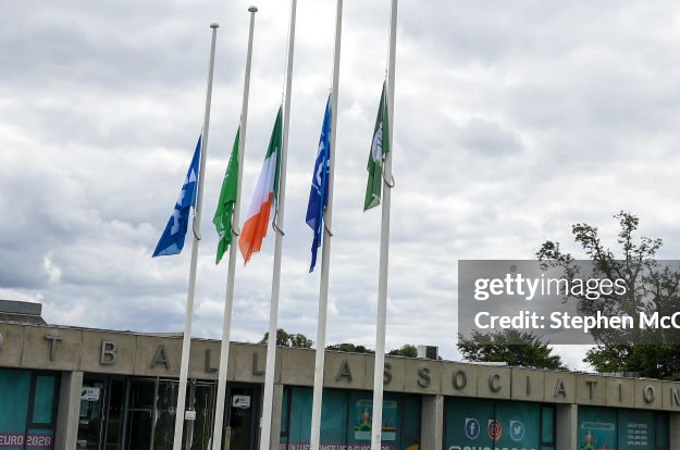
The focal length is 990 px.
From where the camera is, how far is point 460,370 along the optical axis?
3731cm

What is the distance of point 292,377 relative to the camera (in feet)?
110

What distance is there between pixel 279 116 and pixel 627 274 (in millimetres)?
53665

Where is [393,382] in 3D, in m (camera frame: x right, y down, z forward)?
(1.90, 5.58, 35.41)

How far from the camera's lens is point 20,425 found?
2974cm

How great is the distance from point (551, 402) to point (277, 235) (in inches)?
932

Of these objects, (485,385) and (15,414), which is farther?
(485,385)

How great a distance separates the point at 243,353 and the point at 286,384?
7.02 ft

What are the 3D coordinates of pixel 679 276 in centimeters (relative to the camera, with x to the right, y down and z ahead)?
(2399, 364, 6983)

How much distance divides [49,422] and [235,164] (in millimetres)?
13289

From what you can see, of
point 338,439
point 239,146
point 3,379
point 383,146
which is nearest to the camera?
point 383,146

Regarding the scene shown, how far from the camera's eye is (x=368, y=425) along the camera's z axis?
119 feet

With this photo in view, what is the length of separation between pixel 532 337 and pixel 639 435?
34056 millimetres

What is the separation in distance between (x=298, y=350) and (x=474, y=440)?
9269 millimetres

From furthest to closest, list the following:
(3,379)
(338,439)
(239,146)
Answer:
(338,439) → (3,379) → (239,146)

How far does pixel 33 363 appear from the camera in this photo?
95.4 feet

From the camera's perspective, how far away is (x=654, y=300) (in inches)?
2765

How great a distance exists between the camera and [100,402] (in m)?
31.0

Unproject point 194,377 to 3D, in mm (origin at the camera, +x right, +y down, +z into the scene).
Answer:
(-4598, 4815, 31489)

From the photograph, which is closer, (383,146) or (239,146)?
(383,146)

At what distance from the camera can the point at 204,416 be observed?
32223mm

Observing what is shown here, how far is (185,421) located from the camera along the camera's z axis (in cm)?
3182
